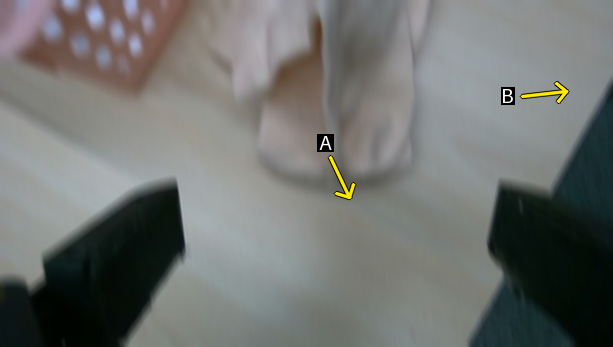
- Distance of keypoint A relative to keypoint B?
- 13.3 centimeters.
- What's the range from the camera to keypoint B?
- 17.2 centimeters.
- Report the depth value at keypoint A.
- 18.3 centimeters.
